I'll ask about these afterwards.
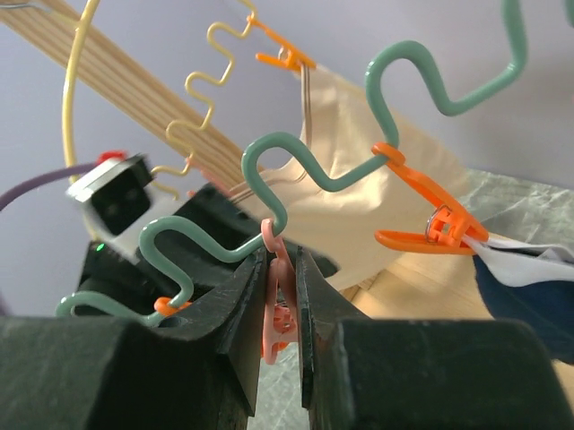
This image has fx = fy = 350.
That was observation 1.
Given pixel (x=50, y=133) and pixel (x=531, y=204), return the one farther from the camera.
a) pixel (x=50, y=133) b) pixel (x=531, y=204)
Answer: a
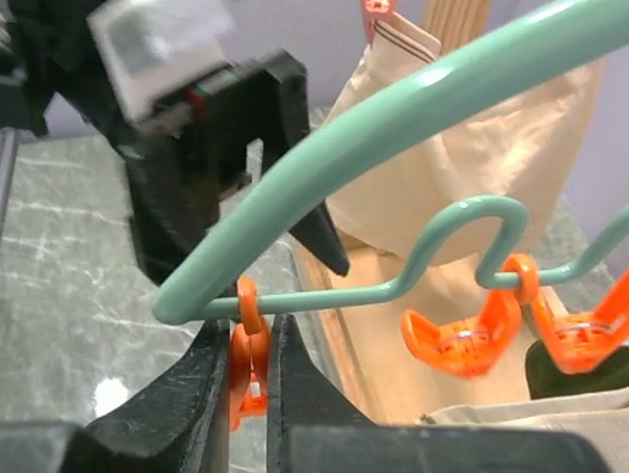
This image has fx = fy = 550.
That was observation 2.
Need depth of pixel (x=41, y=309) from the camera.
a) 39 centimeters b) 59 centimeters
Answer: b
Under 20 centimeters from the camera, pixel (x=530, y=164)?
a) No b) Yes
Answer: a
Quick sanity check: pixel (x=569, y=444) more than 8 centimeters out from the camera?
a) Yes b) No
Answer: b
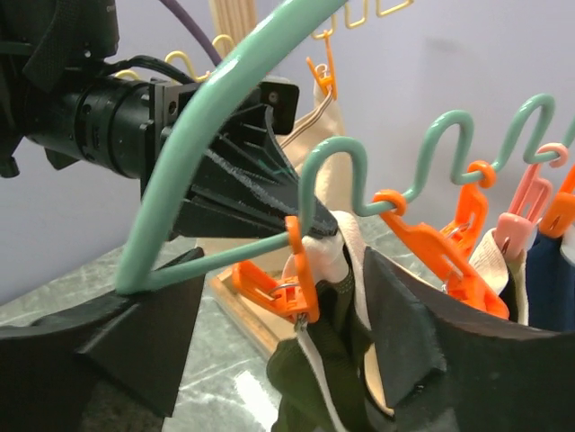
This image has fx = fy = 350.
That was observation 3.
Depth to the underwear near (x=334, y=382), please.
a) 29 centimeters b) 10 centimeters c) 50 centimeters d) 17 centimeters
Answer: d
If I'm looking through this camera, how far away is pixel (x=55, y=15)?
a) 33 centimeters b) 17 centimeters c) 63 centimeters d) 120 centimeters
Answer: b
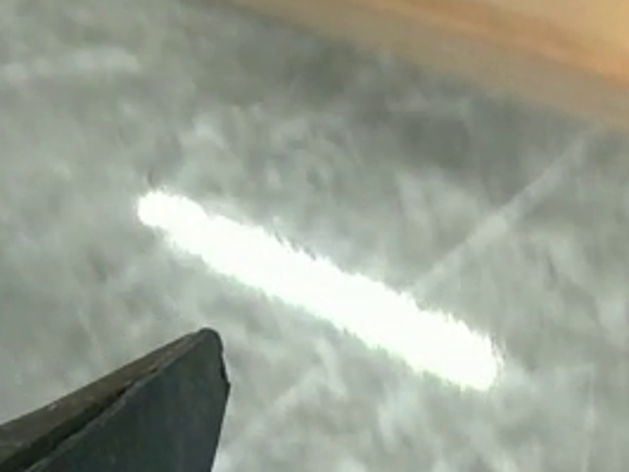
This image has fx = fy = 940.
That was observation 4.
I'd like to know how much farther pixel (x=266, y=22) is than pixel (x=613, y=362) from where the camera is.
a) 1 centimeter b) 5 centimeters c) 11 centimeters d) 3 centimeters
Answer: c
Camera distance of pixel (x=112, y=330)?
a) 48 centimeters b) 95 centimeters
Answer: a
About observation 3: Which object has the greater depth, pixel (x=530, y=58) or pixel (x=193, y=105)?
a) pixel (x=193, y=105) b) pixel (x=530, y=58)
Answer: b
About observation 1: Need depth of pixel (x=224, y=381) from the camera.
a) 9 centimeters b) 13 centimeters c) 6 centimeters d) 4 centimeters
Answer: c
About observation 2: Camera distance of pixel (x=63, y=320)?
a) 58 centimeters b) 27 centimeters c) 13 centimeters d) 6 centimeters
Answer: a
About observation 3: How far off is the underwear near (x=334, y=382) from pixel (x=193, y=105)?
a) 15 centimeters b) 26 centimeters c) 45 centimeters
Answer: a
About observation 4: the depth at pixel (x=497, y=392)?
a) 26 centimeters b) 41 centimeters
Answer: b
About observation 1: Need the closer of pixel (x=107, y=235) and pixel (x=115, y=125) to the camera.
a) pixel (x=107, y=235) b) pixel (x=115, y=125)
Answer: a
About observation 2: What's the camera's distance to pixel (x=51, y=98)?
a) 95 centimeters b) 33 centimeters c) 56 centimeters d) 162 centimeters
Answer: b
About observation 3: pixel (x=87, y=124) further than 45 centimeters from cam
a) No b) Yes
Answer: a
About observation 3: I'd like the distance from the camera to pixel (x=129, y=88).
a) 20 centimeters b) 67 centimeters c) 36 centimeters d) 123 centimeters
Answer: a
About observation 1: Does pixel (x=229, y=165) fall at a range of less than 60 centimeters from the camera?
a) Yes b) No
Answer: a
